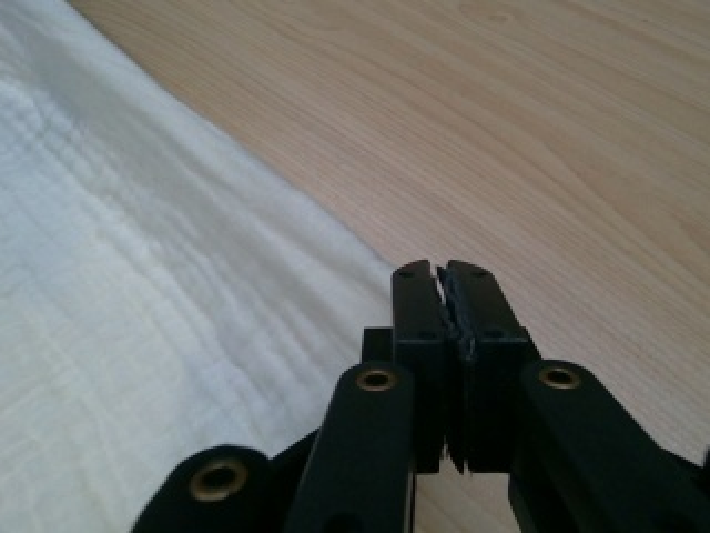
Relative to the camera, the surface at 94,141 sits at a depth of 22.1 cm.
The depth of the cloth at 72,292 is 17.9 cm.
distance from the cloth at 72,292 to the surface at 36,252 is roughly 2.6 cm
